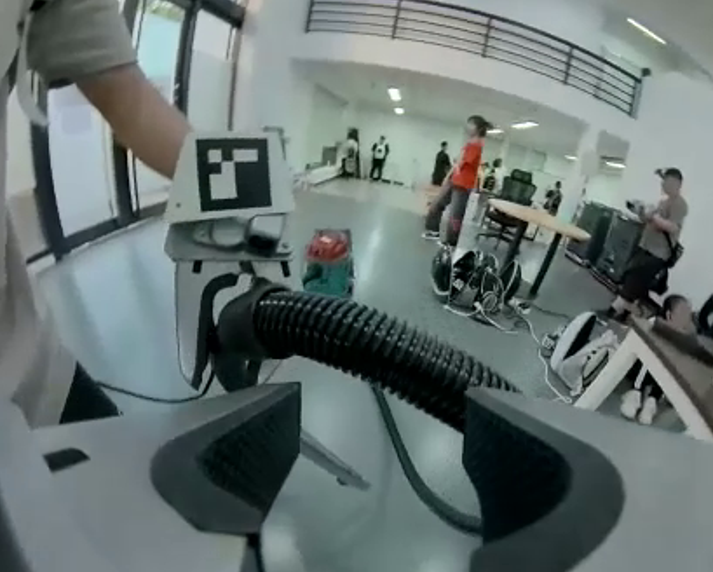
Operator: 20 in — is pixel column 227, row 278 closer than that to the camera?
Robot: yes
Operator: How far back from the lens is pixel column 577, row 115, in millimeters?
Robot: Looking through the camera, pixel column 577, row 115 is about 3077 mm away.
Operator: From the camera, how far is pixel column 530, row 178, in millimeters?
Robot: The camera is separated from pixel column 530, row 178 by 3265 mm.
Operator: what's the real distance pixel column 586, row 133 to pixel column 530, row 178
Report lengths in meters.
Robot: Pixel column 586, row 133 and pixel column 530, row 178 sit about 1.782 m from each other.
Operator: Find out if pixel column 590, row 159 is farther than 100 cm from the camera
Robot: yes
